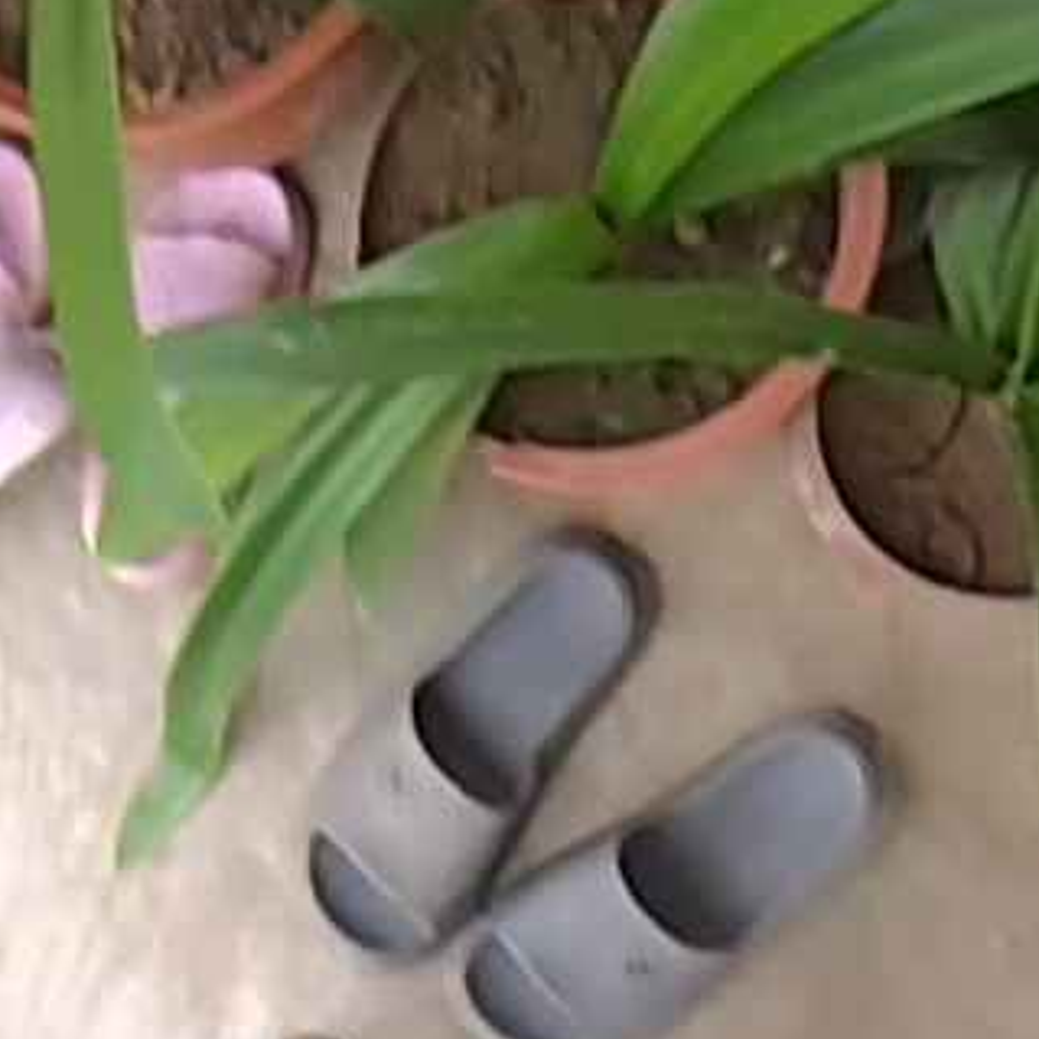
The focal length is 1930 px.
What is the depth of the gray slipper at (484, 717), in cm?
112.2
